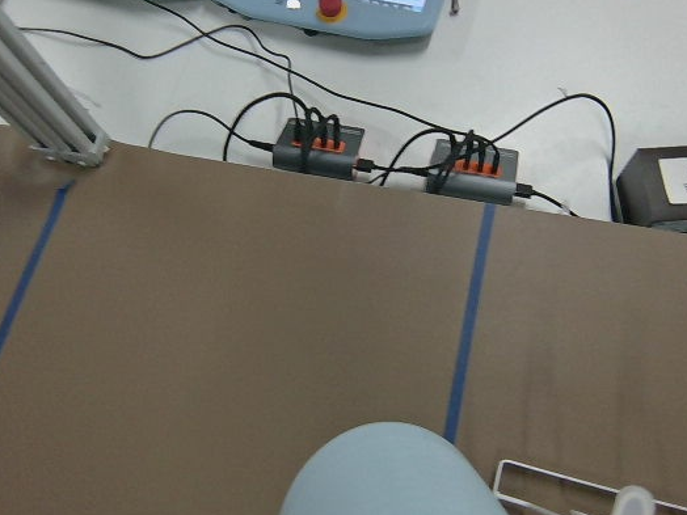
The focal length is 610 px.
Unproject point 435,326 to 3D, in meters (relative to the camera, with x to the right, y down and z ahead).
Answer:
(0.079, 0.059, 0.514)

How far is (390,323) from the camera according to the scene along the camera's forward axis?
0.519 metres

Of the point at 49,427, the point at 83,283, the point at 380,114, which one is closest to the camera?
the point at 49,427

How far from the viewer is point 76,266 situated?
56.5 cm

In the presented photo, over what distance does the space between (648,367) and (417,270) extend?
20.5 cm

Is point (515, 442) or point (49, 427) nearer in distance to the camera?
point (515, 442)

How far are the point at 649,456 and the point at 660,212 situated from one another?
232 mm

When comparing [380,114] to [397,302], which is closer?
[397,302]

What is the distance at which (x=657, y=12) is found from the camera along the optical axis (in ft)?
2.384

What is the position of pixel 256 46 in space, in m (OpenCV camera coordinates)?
(-0.109, -0.266, 0.763)

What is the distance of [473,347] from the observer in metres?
0.505

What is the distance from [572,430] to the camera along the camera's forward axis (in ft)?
1.559

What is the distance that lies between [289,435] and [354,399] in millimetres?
60

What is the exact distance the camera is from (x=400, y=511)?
0.467 feet

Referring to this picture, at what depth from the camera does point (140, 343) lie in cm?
53.3

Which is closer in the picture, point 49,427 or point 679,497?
point 679,497

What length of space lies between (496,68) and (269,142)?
0.286m

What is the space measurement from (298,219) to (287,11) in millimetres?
323

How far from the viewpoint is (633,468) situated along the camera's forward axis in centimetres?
46.1

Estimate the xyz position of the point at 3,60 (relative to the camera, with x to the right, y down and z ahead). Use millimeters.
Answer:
(-248, -144, 449)

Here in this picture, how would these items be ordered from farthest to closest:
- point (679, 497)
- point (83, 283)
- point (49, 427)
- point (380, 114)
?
1. point (380, 114)
2. point (83, 283)
3. point (49, 427)
4. point (679, 497)

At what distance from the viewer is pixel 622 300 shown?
0.507 meters

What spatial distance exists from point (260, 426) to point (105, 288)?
0.624 feet
